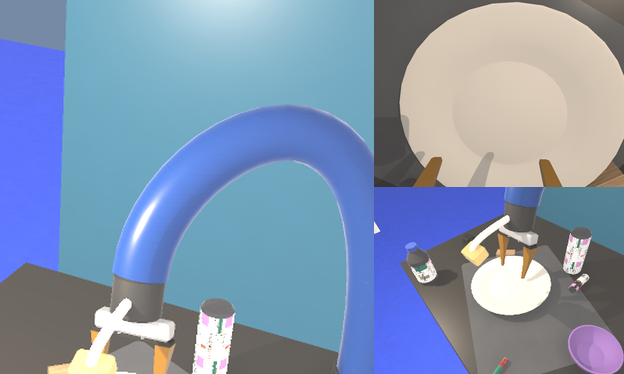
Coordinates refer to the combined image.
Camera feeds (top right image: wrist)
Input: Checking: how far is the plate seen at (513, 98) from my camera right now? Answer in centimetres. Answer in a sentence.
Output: Measured from the camera, the plate seen at (513, 98) is 17.0 cm away.
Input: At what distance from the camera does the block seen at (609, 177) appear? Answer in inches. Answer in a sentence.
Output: The block seen at (609, 177) is at a depth of 6.9 in.
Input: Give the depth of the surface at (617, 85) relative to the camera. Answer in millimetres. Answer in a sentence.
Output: In camera coordinates, the surface at (617, 85) has a depth of 139 mm.
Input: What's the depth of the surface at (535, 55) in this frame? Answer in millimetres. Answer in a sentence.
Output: The distance between the lens and the surface at (535, 55) is 150 mm.
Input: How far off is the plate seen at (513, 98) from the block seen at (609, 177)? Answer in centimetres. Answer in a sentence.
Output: The plate seen at (513, 98) lies at a distance from the block seen at (609, 177) of about 14.0 cm.
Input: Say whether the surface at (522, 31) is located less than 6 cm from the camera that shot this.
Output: No
